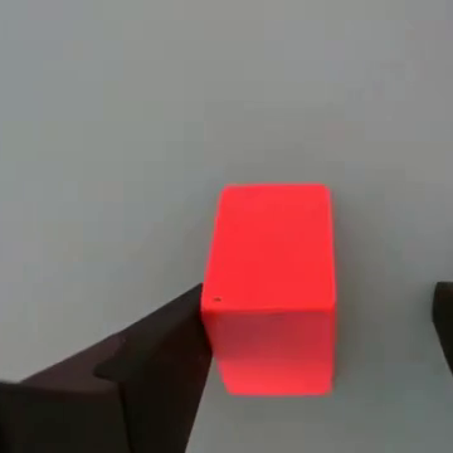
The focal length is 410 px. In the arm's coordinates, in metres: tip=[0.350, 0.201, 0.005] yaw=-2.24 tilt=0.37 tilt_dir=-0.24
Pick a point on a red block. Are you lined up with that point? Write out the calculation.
Red block: pixel (273, 272)
Spot straight below the gripper: (325, 296)
Offset right in the image ~ -0.009 m
Offset up in the image ~ 0.010 m
Image right, in the arm's axes = (cos(yaw), sin(yaw)) = (cos(-2.24), sin(-2.24)) = (-0.620, -0.784)
Image up, in the arm's axes = (-sin(yaw), cos(yaw)) = (0.784, -0.620)
Move = offset right * image right + offset up * image up = -0.009 * (-0.620, -0.784) + 0.010 * (0.784, -0.620) = (0.013, 0.001) m
New position = tip + move = (0.350, 0.201) + (0.013, 0.001) = (0.363, 0.202) m
Distance to move = sqrt(0.013**2 + 0.001**2) = 0.013 m
Lined up (within 0.02 m)? 0.013 < 0.02, so yes
